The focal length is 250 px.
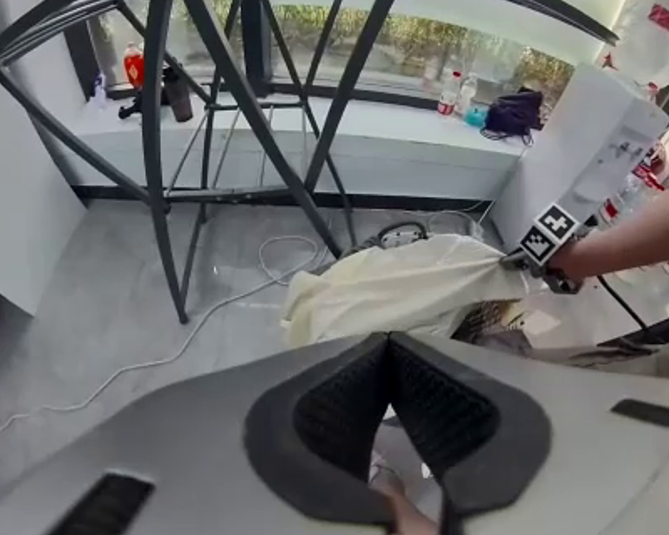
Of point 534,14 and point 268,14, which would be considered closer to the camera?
point 268,14

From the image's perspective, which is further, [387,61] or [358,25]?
[387,61]

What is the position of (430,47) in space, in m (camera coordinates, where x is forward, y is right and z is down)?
(0.761, 0.377, -0.920)

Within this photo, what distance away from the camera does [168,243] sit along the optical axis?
1.611 feet

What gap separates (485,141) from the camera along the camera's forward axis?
0.832 m

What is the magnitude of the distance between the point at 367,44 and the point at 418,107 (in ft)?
2.845

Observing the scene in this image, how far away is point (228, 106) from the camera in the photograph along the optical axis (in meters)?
0.608

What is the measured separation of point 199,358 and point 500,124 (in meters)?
1.478

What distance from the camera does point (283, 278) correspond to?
95.6cm

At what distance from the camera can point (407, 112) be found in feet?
2.929

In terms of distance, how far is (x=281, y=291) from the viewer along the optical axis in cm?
92.9

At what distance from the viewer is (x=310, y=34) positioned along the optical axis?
0.748m

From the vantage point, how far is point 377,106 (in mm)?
906

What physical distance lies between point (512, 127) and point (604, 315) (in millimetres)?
1039

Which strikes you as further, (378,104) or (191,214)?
(191,214)

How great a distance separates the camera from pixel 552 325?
844mm

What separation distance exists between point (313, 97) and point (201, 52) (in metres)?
0.566

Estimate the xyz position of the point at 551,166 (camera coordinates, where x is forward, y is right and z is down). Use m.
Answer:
(0.664, 0.783, -0.341)

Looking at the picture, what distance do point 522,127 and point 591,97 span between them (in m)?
0.443

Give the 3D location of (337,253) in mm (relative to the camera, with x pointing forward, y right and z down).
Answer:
(581, 5, -32)

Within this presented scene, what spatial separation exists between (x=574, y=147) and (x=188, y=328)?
1444 mm
